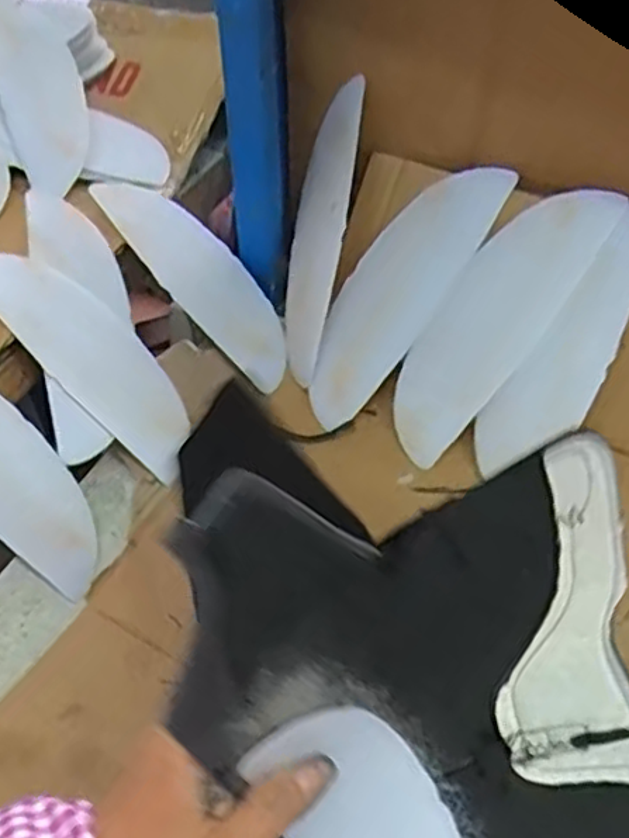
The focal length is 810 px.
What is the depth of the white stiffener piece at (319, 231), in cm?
55.8
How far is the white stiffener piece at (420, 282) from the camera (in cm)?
54.1
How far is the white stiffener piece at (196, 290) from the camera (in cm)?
59.7
